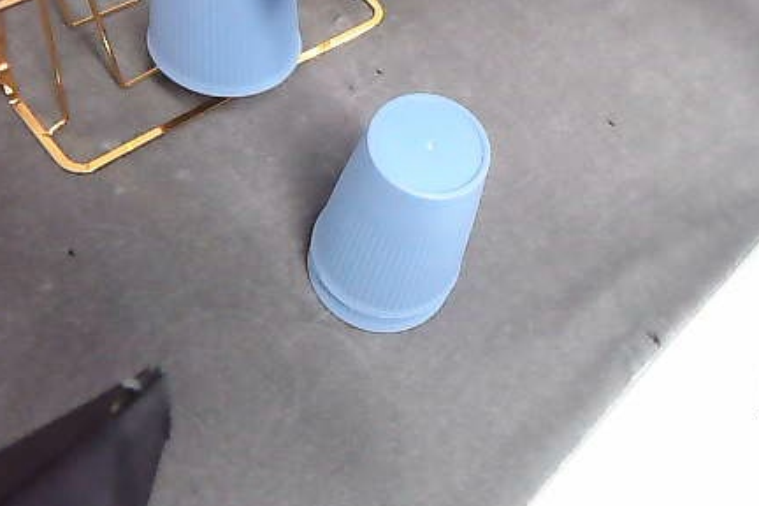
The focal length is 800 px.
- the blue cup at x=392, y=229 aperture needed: 0.070 metres
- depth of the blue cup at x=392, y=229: 0.368 metres
